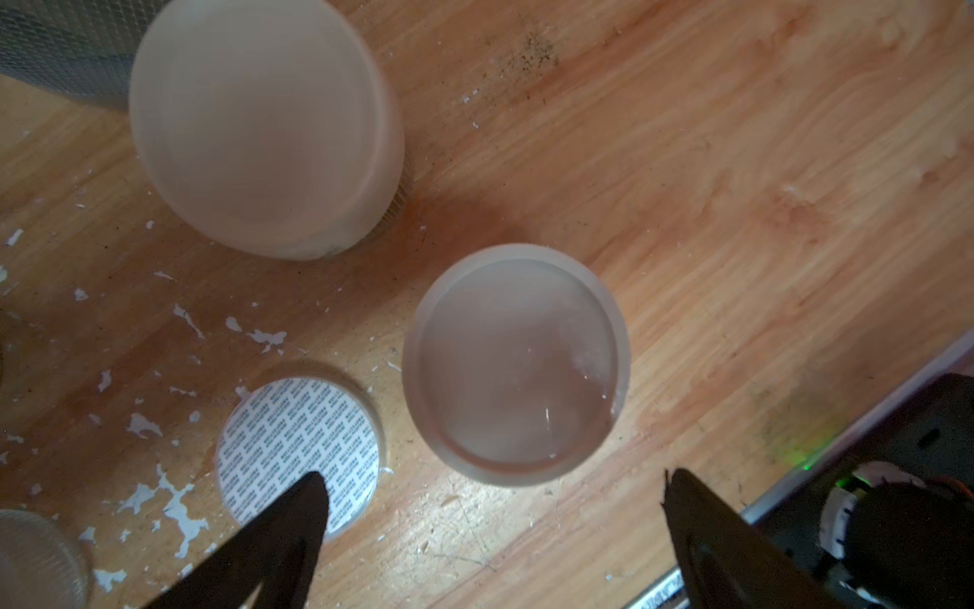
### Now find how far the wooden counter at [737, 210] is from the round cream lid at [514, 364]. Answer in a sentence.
The round cream lid and the wooden counter are 17.1 cm apart.

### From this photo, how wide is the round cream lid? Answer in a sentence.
To grasp the round cream lid, the gripper must open about 8.5 cm.

